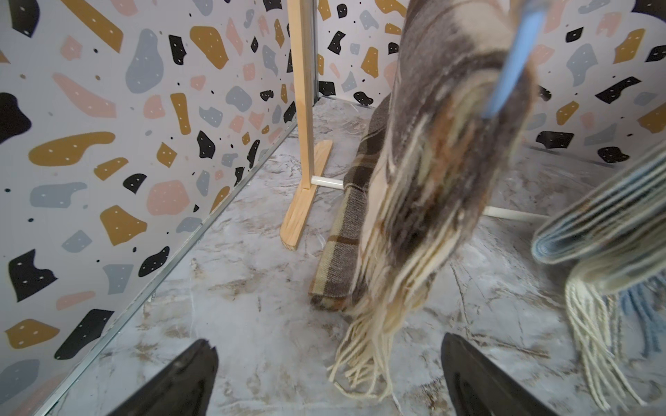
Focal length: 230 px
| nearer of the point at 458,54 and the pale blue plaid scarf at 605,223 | point at 458,54 |
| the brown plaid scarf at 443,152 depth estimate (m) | 0.081 |
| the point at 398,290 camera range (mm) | 136 |
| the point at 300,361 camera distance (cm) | 23.9 |
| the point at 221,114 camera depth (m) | 0.381 |
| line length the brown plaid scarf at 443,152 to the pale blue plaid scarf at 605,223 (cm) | 25.9 |
